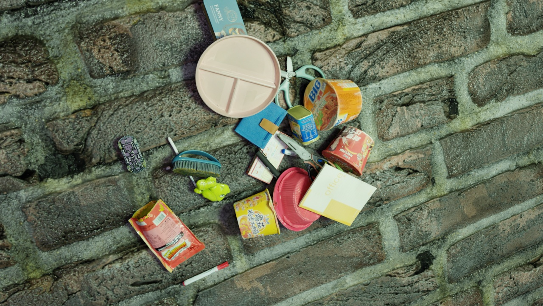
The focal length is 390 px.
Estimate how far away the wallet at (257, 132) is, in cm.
112.1
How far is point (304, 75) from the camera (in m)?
1.148
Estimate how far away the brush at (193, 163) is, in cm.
109.1
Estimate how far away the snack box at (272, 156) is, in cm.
116.5
